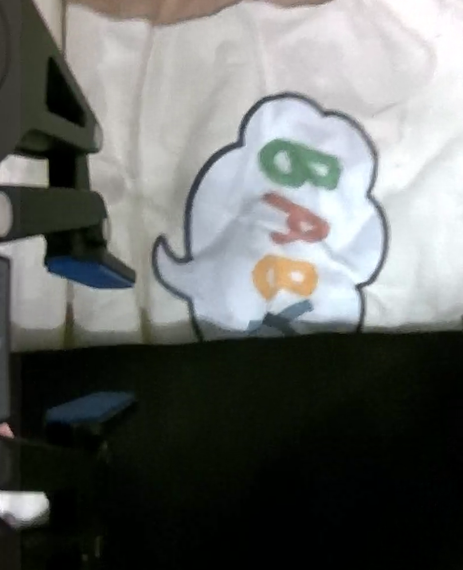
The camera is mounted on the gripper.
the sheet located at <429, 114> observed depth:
22.2 centimeters
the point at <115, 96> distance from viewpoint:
19.6 centimeters
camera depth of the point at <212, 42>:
19.5 centimeters
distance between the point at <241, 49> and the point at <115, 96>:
6.9 centimeters
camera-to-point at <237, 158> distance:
21.5 centimeters
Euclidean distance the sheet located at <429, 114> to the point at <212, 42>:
13.3 centimeters
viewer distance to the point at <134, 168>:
20.8 centimeters
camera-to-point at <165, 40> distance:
19.3 centimeters
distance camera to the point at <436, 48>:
20.8 centimeters
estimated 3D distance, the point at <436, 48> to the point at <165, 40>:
16.0 centimeters
